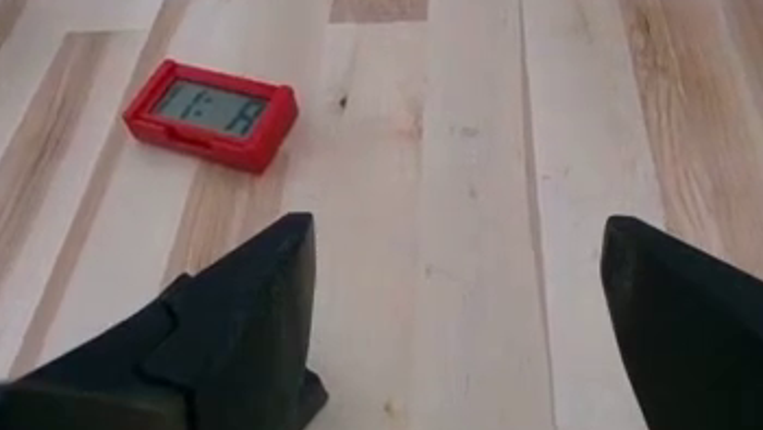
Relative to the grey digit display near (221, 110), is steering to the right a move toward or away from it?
away from
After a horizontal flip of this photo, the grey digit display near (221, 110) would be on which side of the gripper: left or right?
right
